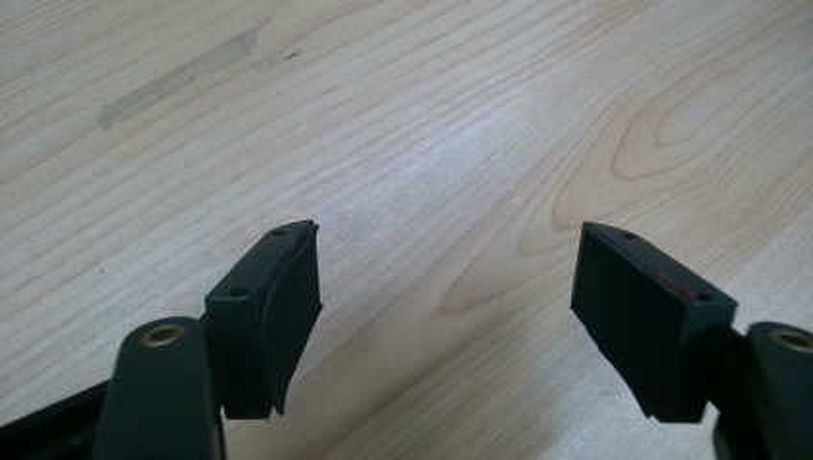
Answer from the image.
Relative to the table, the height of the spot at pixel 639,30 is 0.0 inches.
